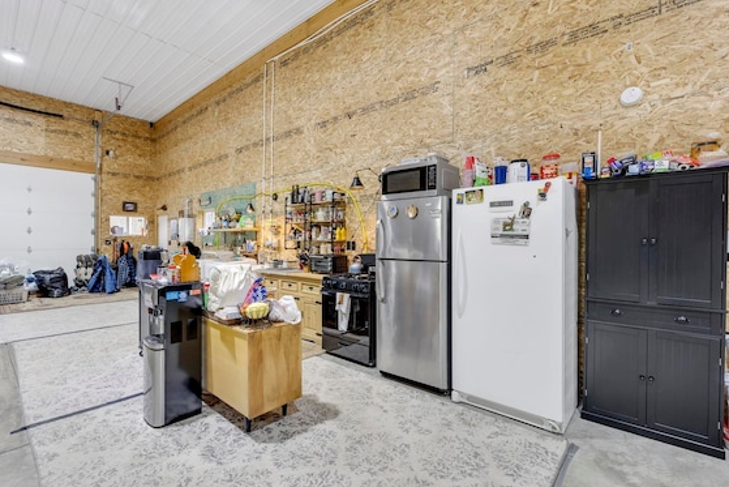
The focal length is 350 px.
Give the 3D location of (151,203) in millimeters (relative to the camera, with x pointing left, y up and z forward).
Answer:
(6251, 1191, 10208)

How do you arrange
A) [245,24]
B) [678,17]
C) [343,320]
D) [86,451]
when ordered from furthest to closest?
1. [245,24]
2. [343,320]
3. [678,17]
4. [86,451]

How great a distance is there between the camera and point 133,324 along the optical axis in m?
5.55

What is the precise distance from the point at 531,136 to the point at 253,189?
16.6ft

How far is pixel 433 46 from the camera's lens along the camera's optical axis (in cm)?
417

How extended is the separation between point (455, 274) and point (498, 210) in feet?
2.18

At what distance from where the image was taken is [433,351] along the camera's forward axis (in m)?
3.25

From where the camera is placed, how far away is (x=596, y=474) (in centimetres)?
217

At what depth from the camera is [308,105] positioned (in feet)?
18.6

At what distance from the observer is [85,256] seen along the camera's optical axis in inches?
339

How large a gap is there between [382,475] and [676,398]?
2.07 meters

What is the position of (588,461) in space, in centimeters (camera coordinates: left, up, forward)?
(-145, -140, 230)

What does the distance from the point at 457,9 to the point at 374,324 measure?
363 cm

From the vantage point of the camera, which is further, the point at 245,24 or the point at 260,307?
the point at 245,24

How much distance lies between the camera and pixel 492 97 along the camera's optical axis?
12.1 feet

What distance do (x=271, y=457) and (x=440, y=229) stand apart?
2.21 meters

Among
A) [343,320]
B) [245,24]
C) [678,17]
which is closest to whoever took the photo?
[678,17]

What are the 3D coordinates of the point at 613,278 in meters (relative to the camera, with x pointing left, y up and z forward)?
(-1.88, -0.27, 2.69)

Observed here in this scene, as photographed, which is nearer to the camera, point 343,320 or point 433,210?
point 433,210

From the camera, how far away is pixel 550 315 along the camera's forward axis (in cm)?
265

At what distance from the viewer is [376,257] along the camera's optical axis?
146 inches

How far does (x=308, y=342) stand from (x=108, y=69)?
22.7ft

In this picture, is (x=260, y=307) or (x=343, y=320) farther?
(x=343, y=320)
